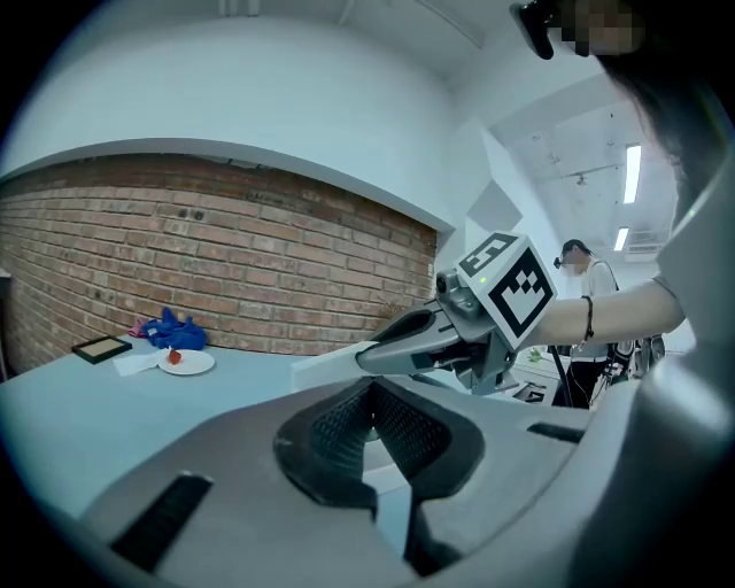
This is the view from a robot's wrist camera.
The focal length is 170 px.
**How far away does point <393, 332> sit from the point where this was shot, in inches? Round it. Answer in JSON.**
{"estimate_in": 8}

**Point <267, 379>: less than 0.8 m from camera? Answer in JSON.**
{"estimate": true}

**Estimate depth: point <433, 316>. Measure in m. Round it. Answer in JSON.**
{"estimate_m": 0.17}

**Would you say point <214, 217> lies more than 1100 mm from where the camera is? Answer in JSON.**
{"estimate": false}

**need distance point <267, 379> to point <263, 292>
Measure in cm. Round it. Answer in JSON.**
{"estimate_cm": 30}

